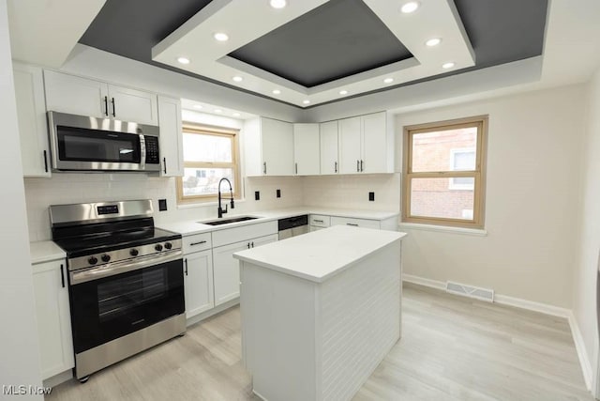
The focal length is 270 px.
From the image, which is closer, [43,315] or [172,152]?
[43,315]

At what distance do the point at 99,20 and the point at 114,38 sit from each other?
24 centimetres

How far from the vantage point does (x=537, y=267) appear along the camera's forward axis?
9.28 ft

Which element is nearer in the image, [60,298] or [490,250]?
[60,298]

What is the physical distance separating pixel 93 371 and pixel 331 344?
178cm

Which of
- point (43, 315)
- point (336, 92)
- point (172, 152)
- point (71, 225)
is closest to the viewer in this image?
point (43, 315)

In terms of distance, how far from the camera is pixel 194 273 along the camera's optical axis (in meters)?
2.60

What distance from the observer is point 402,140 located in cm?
366

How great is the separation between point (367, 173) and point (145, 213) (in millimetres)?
2673

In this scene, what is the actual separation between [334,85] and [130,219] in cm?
256

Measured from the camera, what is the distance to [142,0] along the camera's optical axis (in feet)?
5.63

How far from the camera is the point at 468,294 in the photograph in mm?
3195

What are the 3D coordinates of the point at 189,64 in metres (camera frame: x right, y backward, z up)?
(-0.94, -2.33, 1.16)

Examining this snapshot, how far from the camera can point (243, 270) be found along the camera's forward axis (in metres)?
1.75

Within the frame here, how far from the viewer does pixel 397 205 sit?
147 inches

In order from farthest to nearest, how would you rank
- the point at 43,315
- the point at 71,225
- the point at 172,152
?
the point at 172,152, the point at 71,225, the point at 43,315

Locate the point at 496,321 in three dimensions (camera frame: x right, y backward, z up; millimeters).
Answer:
(1907, -2646, -1174)

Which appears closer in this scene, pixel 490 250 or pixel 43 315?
pixel 43 315

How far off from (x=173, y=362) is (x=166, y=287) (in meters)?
0.59

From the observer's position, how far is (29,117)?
1941mm

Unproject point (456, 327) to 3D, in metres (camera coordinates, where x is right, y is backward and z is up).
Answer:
(1.47, -2.56, -1.19)

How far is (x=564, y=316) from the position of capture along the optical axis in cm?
270

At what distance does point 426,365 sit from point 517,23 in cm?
263
